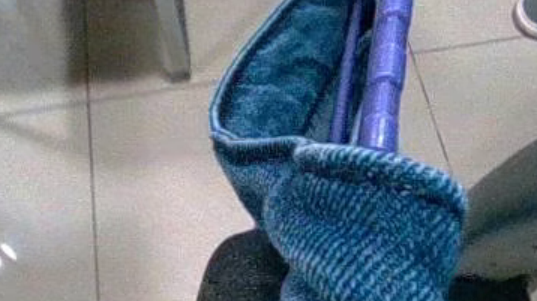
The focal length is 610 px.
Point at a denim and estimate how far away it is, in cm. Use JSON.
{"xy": [365, 222], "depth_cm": 5.7}
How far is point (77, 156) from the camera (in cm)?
98.1
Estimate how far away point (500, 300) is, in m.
0.51
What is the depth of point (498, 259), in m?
0.47
